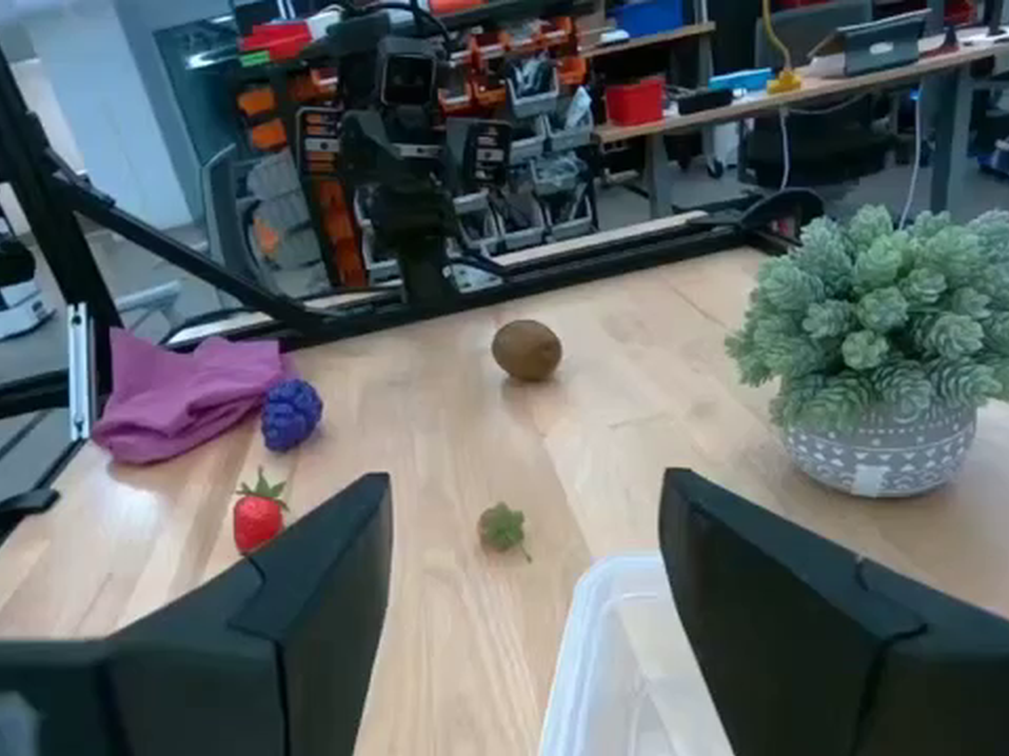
Prompt: How wide does the hand have to open to take the kiwi at (x=527, y=348) in millimetres? No need to be exact.
Response: The kiwi at (x=527, y=348): about 55 millimeters.

Prompt: depth of the red strawberry at (x=260, y=506)
Give it in millimetres. No need to be exact.
Response: 443 millimeters, roughly.

